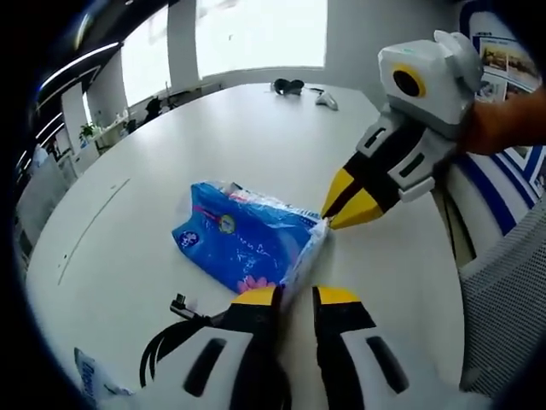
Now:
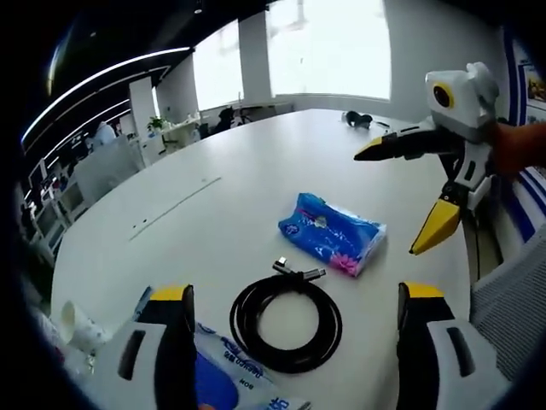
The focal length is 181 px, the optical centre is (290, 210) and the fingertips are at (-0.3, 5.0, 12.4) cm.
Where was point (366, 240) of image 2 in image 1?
[293, 252]
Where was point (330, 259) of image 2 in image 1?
[238, 287]
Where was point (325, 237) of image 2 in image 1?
[235, 250]
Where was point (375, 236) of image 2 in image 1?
[307, 245]
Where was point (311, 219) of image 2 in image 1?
[215, 220]
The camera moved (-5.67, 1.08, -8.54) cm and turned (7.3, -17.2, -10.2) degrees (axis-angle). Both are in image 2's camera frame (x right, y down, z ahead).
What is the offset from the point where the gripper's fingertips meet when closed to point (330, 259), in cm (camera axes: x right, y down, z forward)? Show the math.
In image 1: (238, 287)
Lens distortion: too large to triangulate
Depth by eye ~ 21.1 cm
Right of the camera ~ 4.9 cm
Down from the camera ~ 5.9 cm
From the fingertips = (right, down, depth) - fingertips = (4.9, 5.9, 21.1) - (-0.3, 5.0, 12.4) = (5.2, 0.9, 8.7) cm
Between the fingers? no
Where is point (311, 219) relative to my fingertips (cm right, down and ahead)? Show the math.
In image 1: (215, 220)
Lens distortion: too large to triangulate
Depth by eye ~ 26.6 cm
Right of the camera = (x - centre x) * depth / focal length = (311 - 290) * 26.6 / 181 = 3.1 cm
Down from the camera = (y - centre y) * depth / focal length = (219 - 210) * 26.6 / 181 = 1.3 cm
From the fingertips = (right, down, depth) - fingertips = (3.1, 1.3, 26.6) - (-0.3, 5.0, 12.4) = (3.4, -3.7, 14.2) cm
Between the fingers? no
